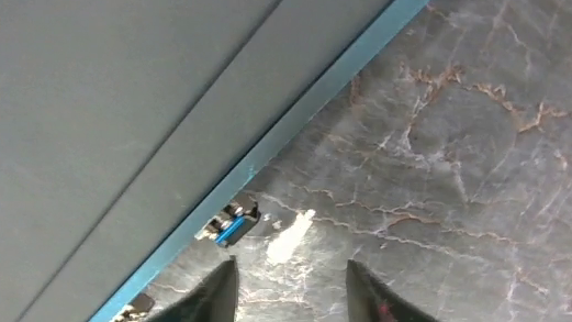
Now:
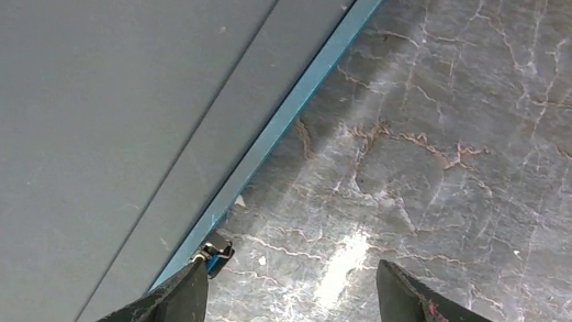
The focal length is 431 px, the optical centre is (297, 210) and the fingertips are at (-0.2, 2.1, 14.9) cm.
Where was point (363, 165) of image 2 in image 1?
[421, 118]
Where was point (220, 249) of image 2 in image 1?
[246, 210]
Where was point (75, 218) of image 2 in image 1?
[53, 154]
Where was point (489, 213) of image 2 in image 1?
[557, 188]
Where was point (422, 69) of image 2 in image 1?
[518, 3]
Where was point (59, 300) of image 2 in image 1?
[24, 261]
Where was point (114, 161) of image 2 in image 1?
[116, 78]
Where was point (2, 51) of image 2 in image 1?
out of view
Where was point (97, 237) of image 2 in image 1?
[83, 183]
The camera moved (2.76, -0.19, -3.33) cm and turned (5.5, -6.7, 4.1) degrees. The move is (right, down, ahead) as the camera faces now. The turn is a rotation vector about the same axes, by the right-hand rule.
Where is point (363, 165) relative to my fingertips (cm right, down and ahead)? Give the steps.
Same point in image 1: (421, 118)
Lens distortion: small
Without the rotation = (421, 118) rotated by (-5.5, 6.7, -4.1) degrees = (469, 147)
Parallax in x = 469 − 363 = 106 px
Pixels from centre = 469 − 297 = 172 px
Depth = (focal length × move right − pixels from centre × move ahead) / parallax = (431 × 2.76 − 172 × (-3.33)) / 106 = (1189.56 − (-572.76)) / 106 = 1762.32 / 106 = 16.6 cm
Right of the camera = (x − centre x) × depth / focal length = (363 − 297) × 16.6 / 431 = 2.5 cm
Down from the camera = (y − centre y) × depth / focal length = (165 − 210) × 16.6 / 431 = -1.7 cm
Offset = (right, down, depth) − fingertips = (2.5, -1.7, 16.6) − (-0.2, 2.1, 14.9) = (2.7, -3.8, 1.7) cm
Between the fingers? no
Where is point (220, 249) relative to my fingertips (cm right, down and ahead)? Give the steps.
Same point in image 1: (246, 210)
Lens distortion: small
Without the rotation = (246, 210) rotated by (-5.5, 6.7, -4.1) degrees = (298, 253)
Parallax in x = 298 − 220 = 78 px
Pixels from centre = 298 − 297 = 1 px
Depth = (focal length × move right − pixels from centre × move ahead) / parallax = (431 × 2.76 − 1 × (-3.33)) / 78 = (1189.56 − (-3.33)) / 78 = 1192.89 / 78 = 15.3 cm
Right of the camera = (x − centre x) × depth / focal length = (220 − 297) × 15.3 / 431 = -2.7 cm
Down from the camera = (y − centre y) × depth / focal length = (249 − 210) × 15.3 / 431 = 1.4 cm
Offset = (right, down, depth) − fingertips = (-2.7, 1.4, 15.3) − (-0.2, 2.1, 14.9) = (-2.5, -0.7, 0.4) cm
Between the fingers? maybe
